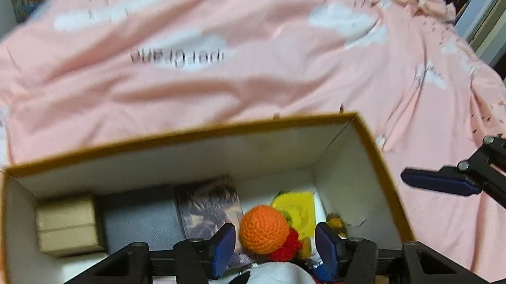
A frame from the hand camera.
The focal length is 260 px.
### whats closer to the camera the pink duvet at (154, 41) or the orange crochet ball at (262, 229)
the orange crochet ball

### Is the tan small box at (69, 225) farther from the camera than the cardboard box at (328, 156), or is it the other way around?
the cardboard box

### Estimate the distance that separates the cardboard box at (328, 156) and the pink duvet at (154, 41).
about 310 millimetres

